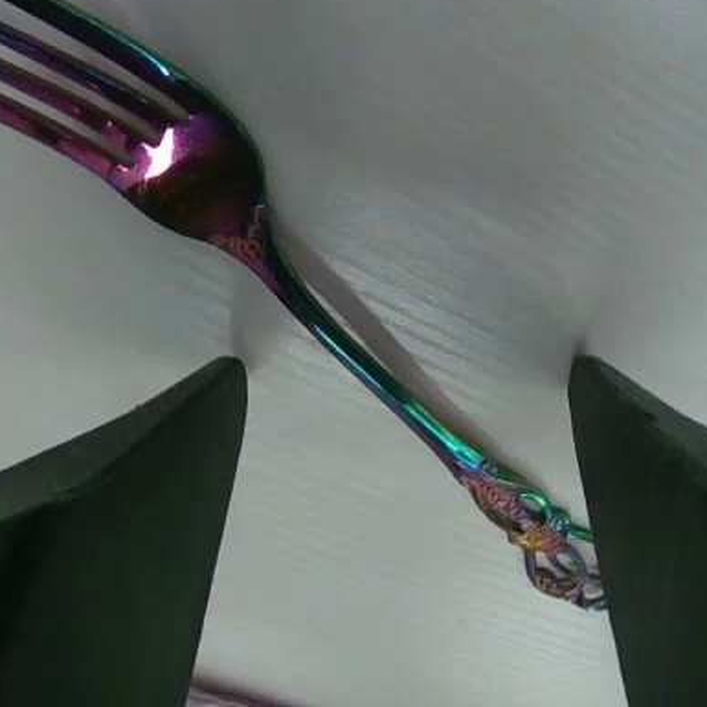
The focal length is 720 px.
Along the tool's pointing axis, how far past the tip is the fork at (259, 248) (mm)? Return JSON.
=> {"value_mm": 7}
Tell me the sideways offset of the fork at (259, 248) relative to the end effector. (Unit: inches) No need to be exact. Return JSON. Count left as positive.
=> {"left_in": 1}
